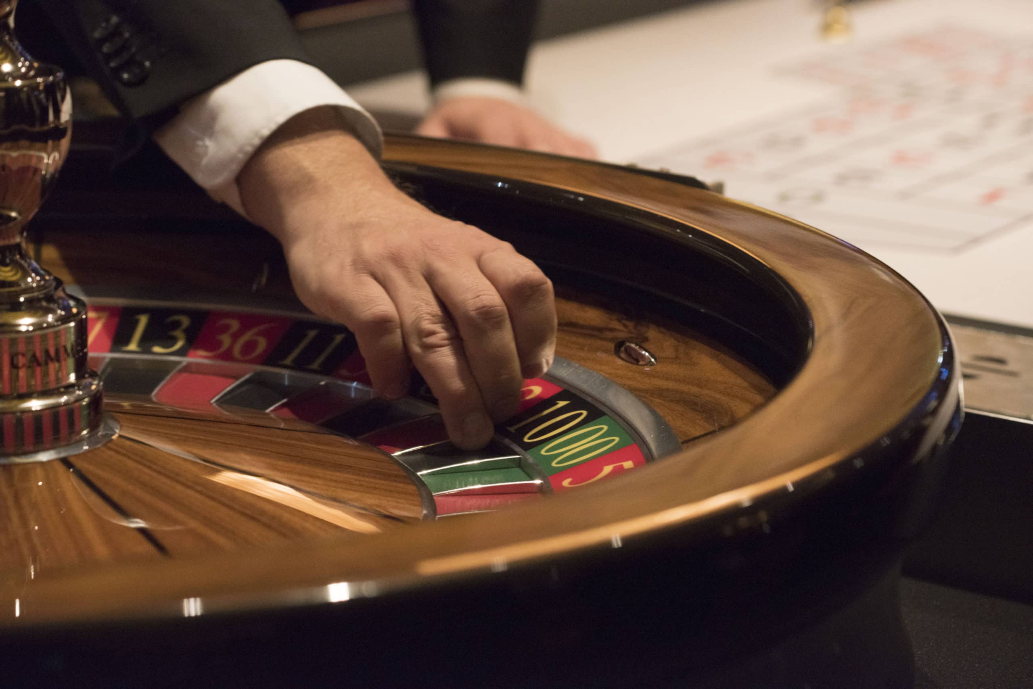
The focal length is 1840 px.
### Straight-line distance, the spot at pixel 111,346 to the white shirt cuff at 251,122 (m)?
roughly 0.135 m

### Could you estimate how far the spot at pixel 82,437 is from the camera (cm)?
roughly 75.7 cm

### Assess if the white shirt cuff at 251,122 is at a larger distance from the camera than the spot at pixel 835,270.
yes

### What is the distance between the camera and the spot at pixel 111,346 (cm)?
roughly 92.2 cm

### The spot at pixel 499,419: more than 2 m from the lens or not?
no

